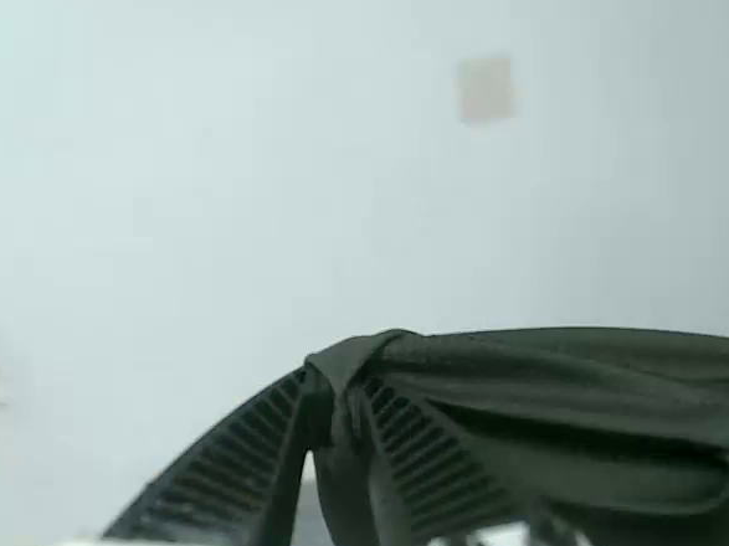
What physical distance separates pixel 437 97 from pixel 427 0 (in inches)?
3.56

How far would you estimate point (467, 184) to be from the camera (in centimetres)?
60.1

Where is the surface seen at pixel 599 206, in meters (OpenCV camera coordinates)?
(0.260, -0.074, 0.622)

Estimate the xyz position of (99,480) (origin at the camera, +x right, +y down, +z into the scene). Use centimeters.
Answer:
(-28.6, 22.5, 60.9)

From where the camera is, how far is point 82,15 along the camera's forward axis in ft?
1.61

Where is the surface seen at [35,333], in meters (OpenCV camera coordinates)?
(-0.323, 0.059, 0.555)

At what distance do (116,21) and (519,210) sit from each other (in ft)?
1.42

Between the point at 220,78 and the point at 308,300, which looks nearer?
the point at 220,78

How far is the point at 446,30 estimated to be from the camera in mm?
562

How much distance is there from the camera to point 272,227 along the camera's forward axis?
1.883 feet

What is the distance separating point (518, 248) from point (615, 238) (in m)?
0.11

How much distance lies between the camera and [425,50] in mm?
563

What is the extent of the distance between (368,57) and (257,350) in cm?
32.1

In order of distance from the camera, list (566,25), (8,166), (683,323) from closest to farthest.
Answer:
(8,166), (566,25), (683,323)

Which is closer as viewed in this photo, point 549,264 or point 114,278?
point 114,278

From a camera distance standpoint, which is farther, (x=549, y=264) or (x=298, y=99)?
(x=549, y=264)

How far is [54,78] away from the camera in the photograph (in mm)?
500

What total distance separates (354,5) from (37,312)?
1.396ft

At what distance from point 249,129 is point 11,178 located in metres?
0.22

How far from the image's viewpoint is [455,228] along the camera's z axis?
24.00 inches

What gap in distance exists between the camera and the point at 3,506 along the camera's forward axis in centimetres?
59.7

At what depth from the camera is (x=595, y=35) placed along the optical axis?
585 mm

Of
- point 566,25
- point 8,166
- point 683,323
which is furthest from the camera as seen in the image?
point 683,323
